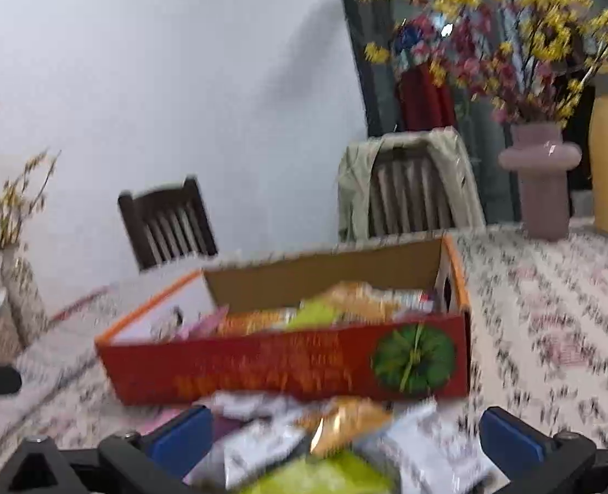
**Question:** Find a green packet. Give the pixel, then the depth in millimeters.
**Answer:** x=308, y=485, 187 mm

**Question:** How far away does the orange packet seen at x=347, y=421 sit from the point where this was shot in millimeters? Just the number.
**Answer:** 223

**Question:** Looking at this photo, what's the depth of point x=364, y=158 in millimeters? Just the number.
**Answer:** 1520

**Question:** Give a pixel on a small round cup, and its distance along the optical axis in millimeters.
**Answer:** not visible

